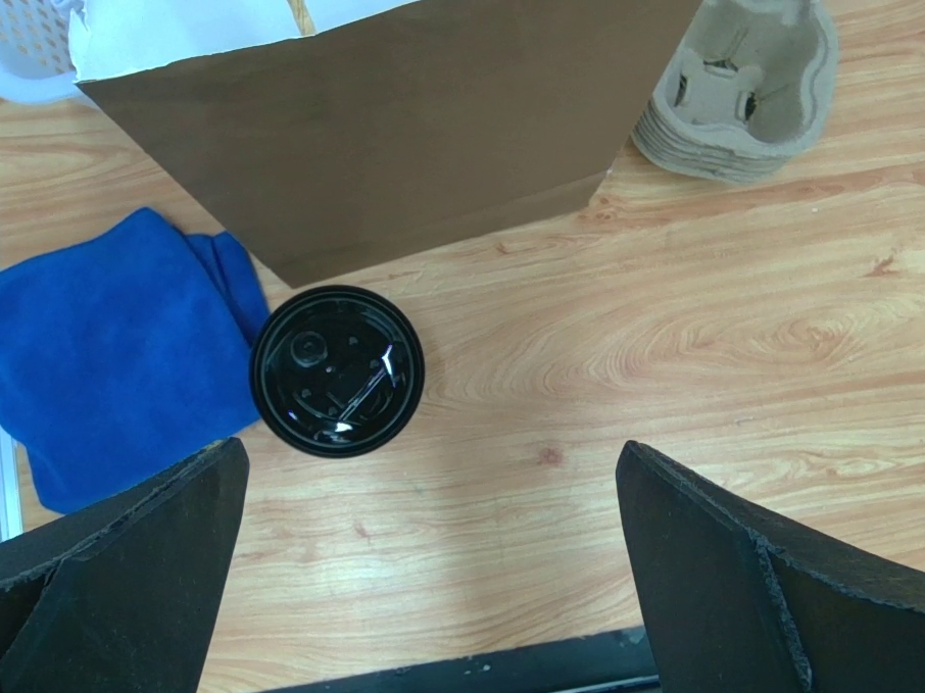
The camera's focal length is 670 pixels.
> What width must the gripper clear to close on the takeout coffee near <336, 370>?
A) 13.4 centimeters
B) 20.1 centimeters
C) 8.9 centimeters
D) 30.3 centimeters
C
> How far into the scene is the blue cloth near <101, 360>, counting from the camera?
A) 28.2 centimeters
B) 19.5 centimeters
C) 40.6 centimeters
C
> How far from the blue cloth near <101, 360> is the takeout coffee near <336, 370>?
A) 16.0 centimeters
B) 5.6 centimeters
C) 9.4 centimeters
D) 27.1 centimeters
A
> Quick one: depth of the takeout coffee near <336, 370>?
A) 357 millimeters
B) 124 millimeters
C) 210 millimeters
A
